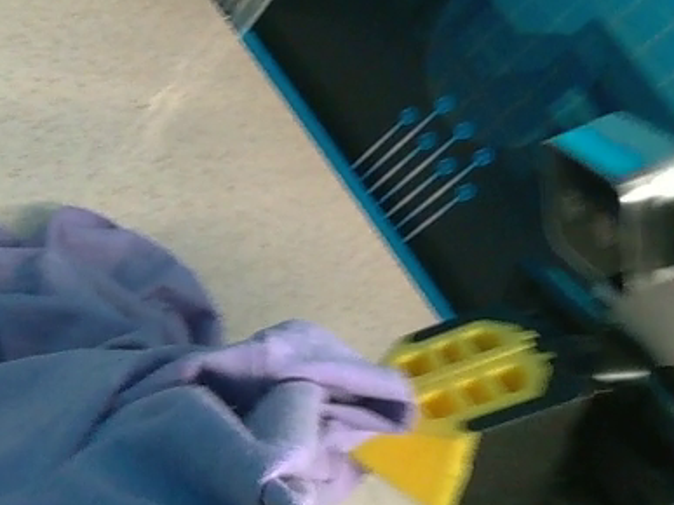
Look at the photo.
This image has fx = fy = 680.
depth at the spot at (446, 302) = 31.6 inches
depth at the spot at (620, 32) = 26.8 inches
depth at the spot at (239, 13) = 33.7 inches
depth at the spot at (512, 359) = 8.5 inches
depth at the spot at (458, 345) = 8.9 inches
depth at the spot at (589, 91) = 27.6 inches
